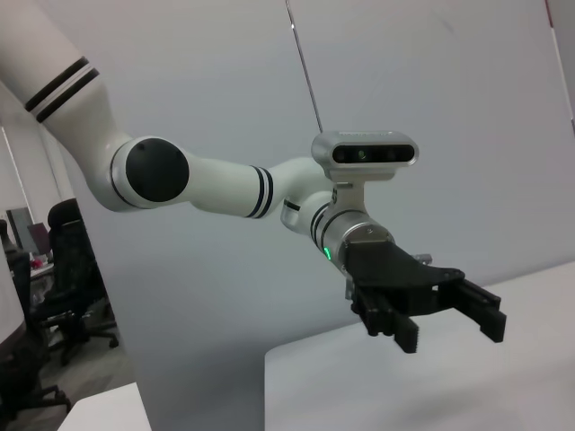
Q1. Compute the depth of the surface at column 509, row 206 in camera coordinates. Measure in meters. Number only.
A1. 0.888

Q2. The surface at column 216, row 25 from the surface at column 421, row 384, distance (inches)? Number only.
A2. 23.1

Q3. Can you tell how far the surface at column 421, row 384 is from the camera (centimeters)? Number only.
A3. 62.3

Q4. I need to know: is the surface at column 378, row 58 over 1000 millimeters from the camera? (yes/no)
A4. no

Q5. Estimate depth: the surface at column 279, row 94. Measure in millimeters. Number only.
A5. 849

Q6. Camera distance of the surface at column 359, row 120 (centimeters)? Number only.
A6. 86.1

